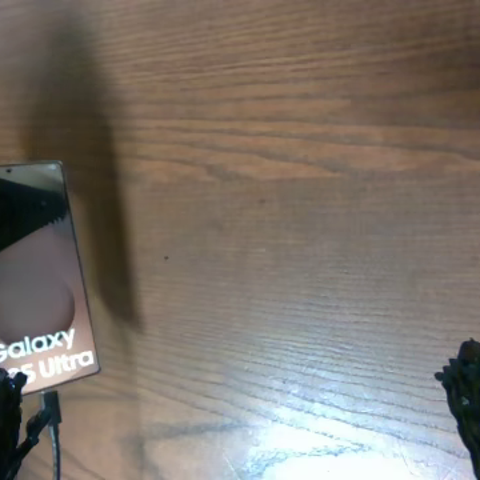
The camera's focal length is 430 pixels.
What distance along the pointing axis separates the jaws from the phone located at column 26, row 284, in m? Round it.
approx. 0.19m
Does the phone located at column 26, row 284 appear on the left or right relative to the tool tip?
left
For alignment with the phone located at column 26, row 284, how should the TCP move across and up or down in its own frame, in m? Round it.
0.14m to the left, 0.09m down
